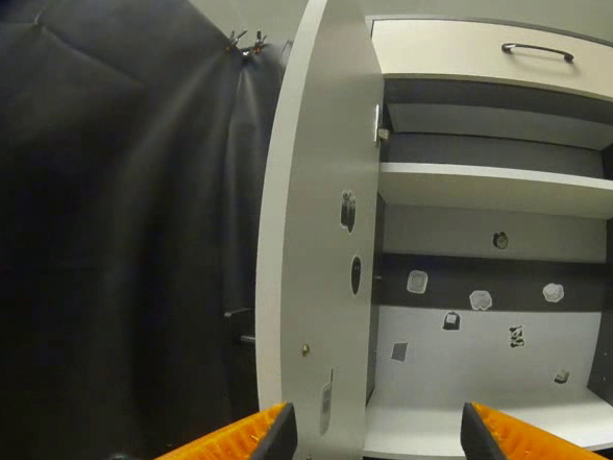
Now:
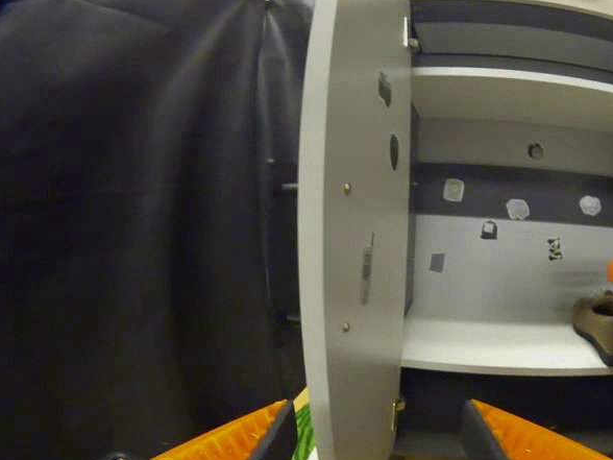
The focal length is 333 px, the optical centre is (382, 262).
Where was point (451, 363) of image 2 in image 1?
[410, 453]
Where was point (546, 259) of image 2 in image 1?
[508, 346]
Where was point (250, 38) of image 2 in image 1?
[224, 98]
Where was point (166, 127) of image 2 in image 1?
[131, 199]
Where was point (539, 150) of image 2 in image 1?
[504, 239]
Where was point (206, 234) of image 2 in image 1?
[168, 312]
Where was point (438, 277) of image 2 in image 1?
[400, 366]
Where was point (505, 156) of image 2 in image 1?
[469, 247]
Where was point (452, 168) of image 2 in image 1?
[417, 259]
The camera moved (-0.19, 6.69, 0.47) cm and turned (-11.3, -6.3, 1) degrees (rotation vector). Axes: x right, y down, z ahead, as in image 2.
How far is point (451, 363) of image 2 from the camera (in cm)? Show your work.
Same point in image 1: (410, 453)
Lens distortion: too large to triangulate
Depth ≈ 46.4 cm
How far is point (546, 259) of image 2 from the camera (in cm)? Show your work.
Same point in image 1: (508, 346)
Lens distortion: too large to triangulate
Depth ≈ 57.1 cm
